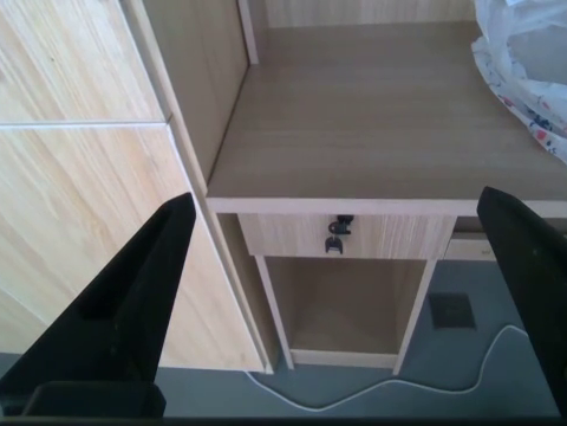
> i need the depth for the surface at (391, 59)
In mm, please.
654
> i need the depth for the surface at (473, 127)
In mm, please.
526
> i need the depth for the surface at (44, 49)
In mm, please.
358
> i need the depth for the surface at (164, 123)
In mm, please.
406
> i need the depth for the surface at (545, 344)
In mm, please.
92
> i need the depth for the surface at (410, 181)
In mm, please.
470
